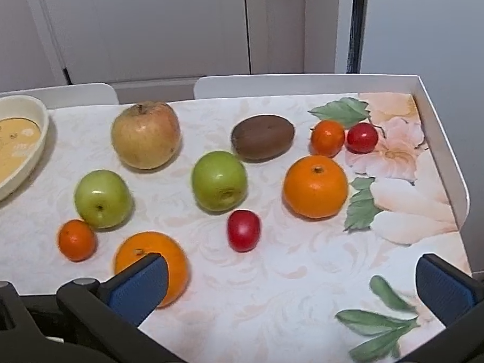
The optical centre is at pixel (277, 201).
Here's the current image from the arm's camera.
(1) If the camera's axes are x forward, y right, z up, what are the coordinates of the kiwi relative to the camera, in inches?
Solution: (15.7, -1.1, 1.0)
